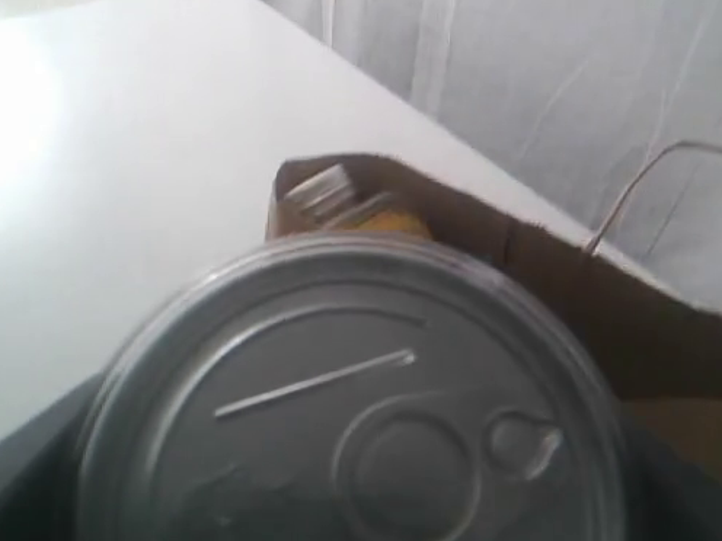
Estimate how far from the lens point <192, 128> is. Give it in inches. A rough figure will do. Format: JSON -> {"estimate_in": 34}
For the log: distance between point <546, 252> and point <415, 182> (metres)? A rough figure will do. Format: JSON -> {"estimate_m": 0.07}
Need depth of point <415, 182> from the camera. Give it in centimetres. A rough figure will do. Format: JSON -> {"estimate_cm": 37}
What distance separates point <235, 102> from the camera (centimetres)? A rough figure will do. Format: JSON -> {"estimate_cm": 91}
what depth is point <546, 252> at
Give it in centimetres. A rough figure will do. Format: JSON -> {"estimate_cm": 35}
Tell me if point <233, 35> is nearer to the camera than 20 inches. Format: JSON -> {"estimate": false}
